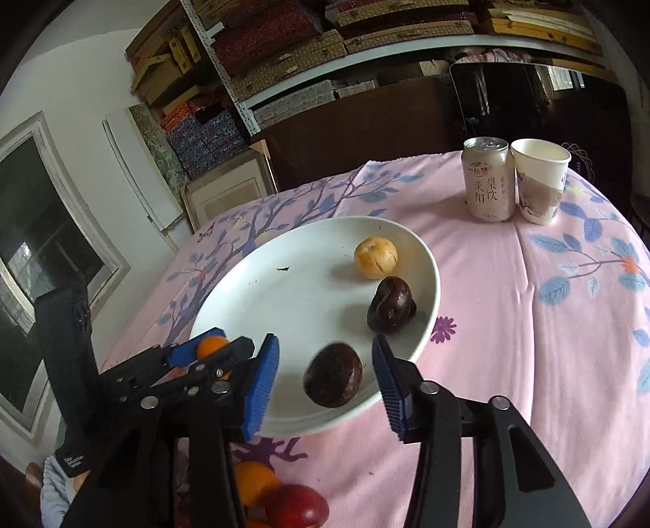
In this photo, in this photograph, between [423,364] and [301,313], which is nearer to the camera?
[423,364]

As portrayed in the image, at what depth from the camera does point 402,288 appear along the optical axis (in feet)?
0.570

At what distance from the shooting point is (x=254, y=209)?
53.1 cm

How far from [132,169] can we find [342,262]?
144.0 cm

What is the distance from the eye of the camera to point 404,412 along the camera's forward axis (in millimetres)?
67

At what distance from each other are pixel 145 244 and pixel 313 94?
116.1cm

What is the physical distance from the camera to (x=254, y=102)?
91.1cm

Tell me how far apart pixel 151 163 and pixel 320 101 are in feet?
3.388

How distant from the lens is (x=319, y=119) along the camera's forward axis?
90.8cm

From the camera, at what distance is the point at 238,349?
0.546 ft

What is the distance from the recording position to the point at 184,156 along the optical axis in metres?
1.241

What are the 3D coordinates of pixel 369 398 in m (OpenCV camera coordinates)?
(0.024, 0.070, 0.131)

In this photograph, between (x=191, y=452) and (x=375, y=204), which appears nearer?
(x=191, y=452)

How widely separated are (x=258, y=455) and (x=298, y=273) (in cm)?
20.4

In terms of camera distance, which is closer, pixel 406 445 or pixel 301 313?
pixel 406 445

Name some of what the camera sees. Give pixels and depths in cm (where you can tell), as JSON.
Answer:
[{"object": "pink cloth", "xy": [508, 325], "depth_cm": 15.5}, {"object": "yellow fruit", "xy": [374, 257], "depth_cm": 22.2}, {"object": "paper cup", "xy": [540, 180]}, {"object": "dark fruit", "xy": [333, 380], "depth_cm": 13.5}, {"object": "can", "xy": [488, 180], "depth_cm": 20.9}]

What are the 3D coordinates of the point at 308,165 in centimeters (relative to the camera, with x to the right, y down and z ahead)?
(-8.1, -50.3, 105.1)

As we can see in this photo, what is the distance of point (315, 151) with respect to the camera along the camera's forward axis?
3.288 ft
